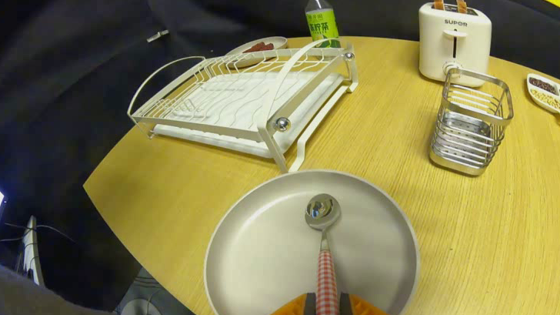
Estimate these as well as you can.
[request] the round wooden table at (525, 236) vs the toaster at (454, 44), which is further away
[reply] toaster
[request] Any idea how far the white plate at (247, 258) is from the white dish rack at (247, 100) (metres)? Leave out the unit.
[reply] 0.328
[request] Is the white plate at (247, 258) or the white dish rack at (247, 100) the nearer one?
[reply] white plate
